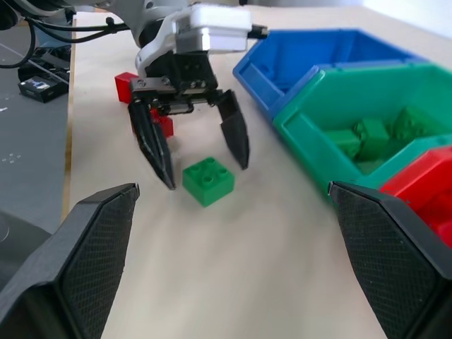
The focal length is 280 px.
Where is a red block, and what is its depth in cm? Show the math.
Location: (123, 79)
Opposite edges: (120, 101), (127, 73)
Size in pixels = √((127 - 120)² + (101 - 73)²) = 29 px
Real size ≈ 3.5 cm
Distance from the camera = focal length × real size / size in pixels = 280 × 3.5 / 29 = 33.8 cm
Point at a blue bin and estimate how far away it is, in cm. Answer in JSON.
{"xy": [283, 61], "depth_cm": 35.6}
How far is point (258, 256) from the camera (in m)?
0.195
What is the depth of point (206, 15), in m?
0.154
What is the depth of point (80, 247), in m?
0.060
